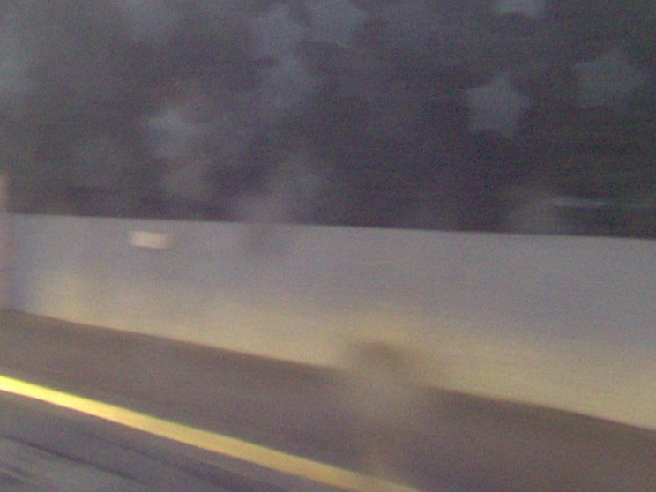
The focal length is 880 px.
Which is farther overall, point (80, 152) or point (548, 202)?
point (80, 152)

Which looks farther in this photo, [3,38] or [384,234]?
[3,38]

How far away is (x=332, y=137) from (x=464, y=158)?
0.95 metres

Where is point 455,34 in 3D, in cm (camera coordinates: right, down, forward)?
(74, -121, 518)

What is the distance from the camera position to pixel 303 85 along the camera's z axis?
19.7 ft

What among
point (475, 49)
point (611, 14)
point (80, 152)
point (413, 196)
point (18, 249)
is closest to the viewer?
point (611, 14)

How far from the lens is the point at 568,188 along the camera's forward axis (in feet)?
16.6

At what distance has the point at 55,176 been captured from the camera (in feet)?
26.3

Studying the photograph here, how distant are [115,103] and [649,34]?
14.0 feet

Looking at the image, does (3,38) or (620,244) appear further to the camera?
(3,38)

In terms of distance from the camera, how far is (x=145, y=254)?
23.9ft

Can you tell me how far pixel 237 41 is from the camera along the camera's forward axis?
6.27 meters

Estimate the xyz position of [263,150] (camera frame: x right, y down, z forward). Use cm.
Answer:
(-48, -68, 636)

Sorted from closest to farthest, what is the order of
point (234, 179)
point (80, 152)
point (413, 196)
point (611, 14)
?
point (611, 14) < point (413, 196) < point (234, 179) < point (80, 152)

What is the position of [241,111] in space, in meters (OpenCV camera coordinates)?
(-0.65, -0.97, 6.43)

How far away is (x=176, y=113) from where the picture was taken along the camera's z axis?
6.81 meters

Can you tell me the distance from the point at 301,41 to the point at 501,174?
163 centimetres

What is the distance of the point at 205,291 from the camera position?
6.88m

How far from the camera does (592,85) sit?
4.86 m

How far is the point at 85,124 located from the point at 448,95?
352cm

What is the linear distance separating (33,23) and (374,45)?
373cm

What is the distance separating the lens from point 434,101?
5.38 metres

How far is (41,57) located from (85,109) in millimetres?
689
